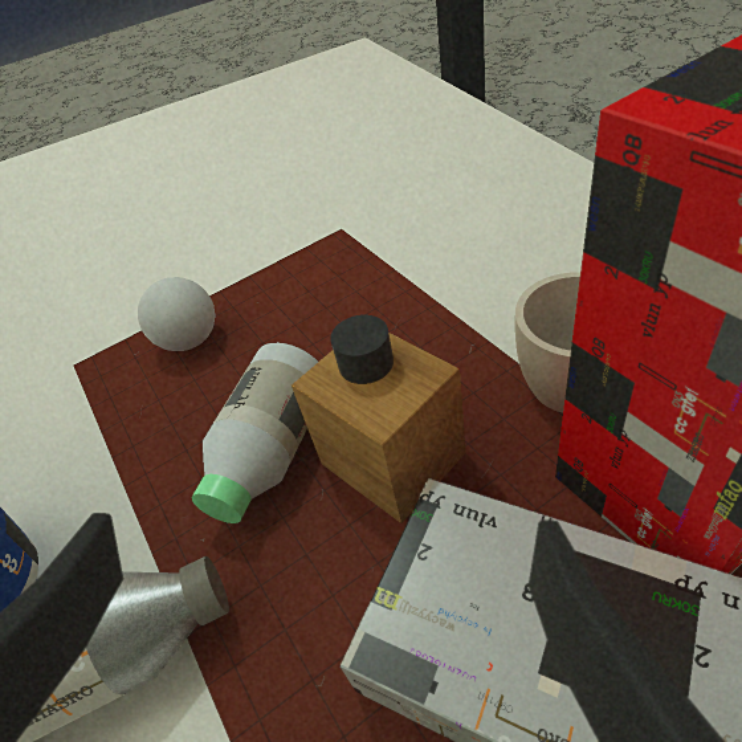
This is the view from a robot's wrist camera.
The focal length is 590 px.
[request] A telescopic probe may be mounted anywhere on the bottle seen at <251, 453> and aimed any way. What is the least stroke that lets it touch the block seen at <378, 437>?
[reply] 0.01m
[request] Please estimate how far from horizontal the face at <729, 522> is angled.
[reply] 90 degrees
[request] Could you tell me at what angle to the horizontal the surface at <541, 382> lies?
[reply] 81 degrees
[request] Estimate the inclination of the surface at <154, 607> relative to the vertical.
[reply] 56 degrees
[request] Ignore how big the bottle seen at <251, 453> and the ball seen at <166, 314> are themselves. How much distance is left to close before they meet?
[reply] 0.07m
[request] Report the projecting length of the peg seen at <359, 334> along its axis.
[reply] 0.02m
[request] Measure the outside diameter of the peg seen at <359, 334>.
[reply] 0.03m
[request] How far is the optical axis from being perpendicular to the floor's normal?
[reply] 46 degrees
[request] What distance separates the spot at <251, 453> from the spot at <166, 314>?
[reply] 0.15m
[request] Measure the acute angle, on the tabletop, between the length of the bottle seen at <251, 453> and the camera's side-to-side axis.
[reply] 71 degrees
